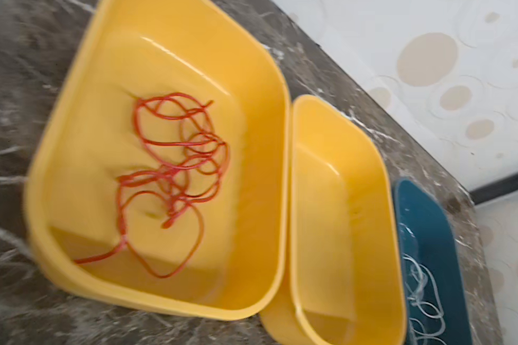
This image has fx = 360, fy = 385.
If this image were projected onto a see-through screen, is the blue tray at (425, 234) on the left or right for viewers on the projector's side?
Right.
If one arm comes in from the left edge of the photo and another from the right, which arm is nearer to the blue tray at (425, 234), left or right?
Right.
